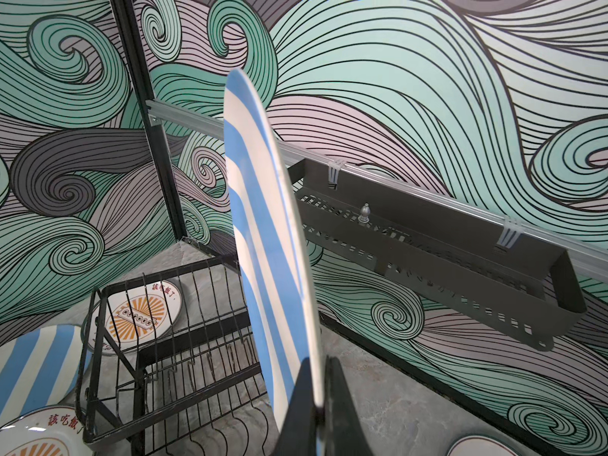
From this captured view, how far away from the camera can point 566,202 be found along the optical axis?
1.035 ft

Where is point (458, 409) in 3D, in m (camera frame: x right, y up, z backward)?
(0.319, -0.352, -0.515)

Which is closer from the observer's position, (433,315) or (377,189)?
(377,189)

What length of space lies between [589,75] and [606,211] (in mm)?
159

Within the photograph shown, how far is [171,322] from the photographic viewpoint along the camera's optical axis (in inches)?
23.34

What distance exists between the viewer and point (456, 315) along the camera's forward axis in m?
0.487

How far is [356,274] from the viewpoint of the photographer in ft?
1.917

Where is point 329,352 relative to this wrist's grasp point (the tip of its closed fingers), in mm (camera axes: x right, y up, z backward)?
(56, -222, -504)

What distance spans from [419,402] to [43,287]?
891 millimetres

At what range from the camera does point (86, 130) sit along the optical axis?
1.997ft

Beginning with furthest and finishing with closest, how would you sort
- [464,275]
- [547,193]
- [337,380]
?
[547,193] → [464,275] → [337,380]

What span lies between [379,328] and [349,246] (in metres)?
0.357

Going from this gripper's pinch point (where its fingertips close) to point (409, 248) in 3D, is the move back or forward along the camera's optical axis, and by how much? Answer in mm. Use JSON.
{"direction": "forward", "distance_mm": 201}

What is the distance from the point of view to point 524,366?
0.456m

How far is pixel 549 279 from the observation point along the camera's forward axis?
33.0 cm

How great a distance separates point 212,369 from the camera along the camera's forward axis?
0.558 m

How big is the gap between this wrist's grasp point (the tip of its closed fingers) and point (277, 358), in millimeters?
92

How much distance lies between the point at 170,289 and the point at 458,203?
68.9cm

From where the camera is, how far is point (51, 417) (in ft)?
1.567

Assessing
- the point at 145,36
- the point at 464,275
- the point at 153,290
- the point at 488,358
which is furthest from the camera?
the point at 153,290

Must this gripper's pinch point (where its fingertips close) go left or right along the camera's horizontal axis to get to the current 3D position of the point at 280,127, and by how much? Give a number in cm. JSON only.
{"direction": "left", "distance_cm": 5.0}

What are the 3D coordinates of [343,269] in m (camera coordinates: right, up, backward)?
(0.095, -0.091, -0.600)

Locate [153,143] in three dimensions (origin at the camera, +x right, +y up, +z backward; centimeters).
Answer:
(-41.1, 21.8, -72.8)

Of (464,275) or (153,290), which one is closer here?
(464,275)

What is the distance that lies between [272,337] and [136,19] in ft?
2.425

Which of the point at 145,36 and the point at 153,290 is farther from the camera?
the point at 153,290

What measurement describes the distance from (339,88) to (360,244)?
0.814 feet
